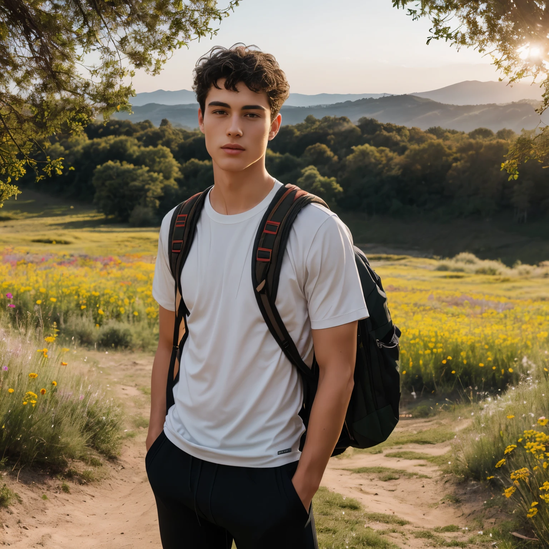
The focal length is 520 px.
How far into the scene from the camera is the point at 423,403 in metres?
7.08

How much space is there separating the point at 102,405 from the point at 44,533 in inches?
65.1

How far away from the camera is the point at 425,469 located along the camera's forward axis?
4.99m

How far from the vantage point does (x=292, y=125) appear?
7188 cm

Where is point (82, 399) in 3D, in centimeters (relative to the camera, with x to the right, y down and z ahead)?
(-177, 115, 476)

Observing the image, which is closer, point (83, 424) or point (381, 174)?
point (83, 424)

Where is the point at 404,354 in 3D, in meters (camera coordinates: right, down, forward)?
(1.95, 1.19, 7.75)

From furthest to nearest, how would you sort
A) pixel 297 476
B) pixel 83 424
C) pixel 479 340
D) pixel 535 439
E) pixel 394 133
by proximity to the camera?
pixel 394 133 → pixel 479 340 → pixel 83 424 → pixel 535 439 → pixel 297 476

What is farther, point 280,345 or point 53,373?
point 53,373

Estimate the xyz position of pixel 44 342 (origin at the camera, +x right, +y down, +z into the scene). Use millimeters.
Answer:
(-2609, 768, 5875)

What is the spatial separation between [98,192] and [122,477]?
5700cm

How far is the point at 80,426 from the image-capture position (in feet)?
15.2

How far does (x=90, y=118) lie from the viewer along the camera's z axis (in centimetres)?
612

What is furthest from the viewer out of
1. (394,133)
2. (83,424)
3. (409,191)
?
(394,133)

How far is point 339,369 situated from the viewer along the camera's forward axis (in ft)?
5.25

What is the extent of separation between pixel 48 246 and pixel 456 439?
30.7m

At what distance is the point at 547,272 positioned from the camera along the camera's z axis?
107ft

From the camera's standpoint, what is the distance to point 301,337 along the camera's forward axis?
5.50 ft

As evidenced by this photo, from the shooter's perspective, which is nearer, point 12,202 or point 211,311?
point 211,311

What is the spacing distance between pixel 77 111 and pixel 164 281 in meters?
4.81

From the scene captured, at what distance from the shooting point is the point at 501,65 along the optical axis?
469 cm

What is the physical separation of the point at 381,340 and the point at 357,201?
58073 millimetres

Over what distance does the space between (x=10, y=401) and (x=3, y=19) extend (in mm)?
3813
